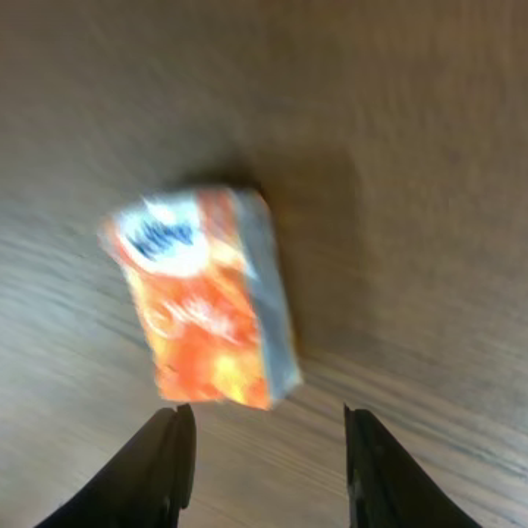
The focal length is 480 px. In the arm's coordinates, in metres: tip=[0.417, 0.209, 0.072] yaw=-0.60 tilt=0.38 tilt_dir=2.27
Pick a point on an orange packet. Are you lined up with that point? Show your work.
Orange packet: at (188, 241)
Going straight down, the gripper lands at: (340, 296)
Offset right in the picture ≈ -0.042 m
Offset up in the picture ≈ 0.024 m
Picture right, in the arm's axes = (cos(yaw), sin(yaw)) = (cos(-0.60), sin(-0.60)) = (0.825, -0.565)
Picture up, in the arm's axes = (-sin(yaw), cos(yaw)) = (0.565, 0.825)
Move = offset right × picture right + offset up × picture up = -0.042 × (0.825, -0.565) + 0.024 × (0.565, 0.825) = (-0.021, 0.044) m
Target = tip + move = (0.417, 0.209) + (-0.021, 0.044) = (0.396, 0.253) m
Distance to move = √((-0.021)² + 0.044²) = 0.049 m
Lined up (within 0.02 m)? 0.049 ≥ 0.02, so no
